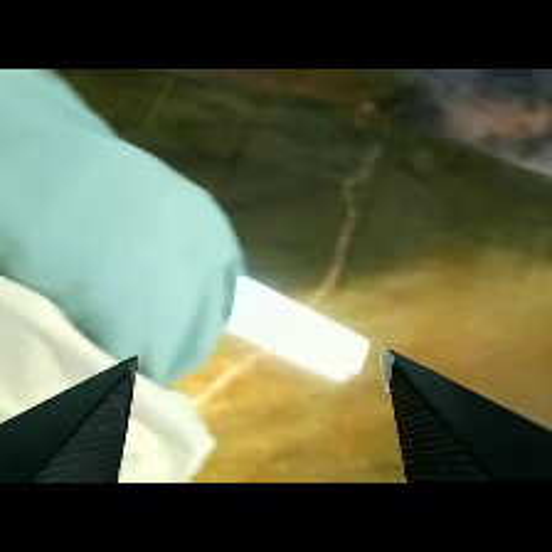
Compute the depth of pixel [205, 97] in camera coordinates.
approximately 17.6 in
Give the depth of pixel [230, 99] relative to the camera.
approximately 18.0 in
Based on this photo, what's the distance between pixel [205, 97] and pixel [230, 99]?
approximately 0.8 in
